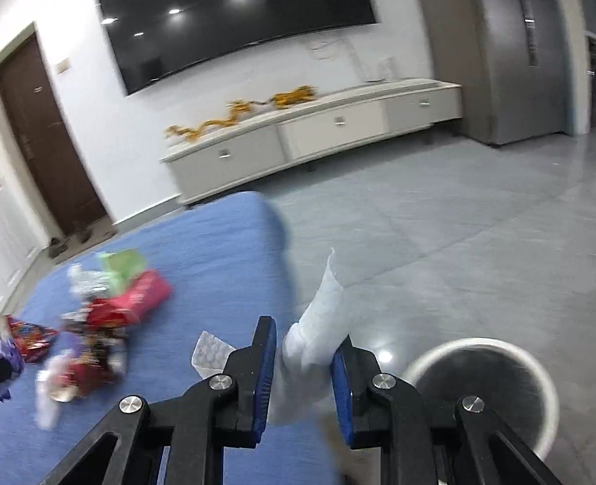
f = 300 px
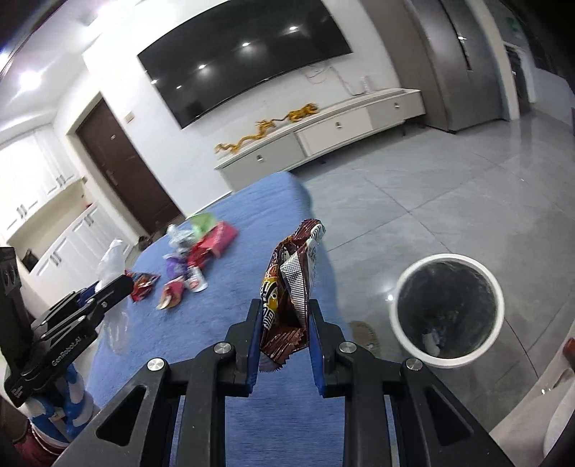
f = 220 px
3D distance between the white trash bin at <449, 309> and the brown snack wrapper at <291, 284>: 0.56 m
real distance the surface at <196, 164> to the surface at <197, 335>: 1.79 m
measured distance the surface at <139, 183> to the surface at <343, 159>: 2.34 m
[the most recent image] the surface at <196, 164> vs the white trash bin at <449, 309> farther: the surface at <196, 164>
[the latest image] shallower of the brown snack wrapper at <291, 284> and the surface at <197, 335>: the brown snack wrapper at <291, 284>
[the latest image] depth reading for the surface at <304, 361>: 0.18 m
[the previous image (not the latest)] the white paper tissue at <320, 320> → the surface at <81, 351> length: 0.29 m
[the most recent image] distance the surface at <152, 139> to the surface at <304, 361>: 2.03 m
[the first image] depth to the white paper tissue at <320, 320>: 0.10 m
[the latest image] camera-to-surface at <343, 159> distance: 1.60 m
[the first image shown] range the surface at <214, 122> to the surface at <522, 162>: 1.77 m
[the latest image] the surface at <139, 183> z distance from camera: 2.20 m
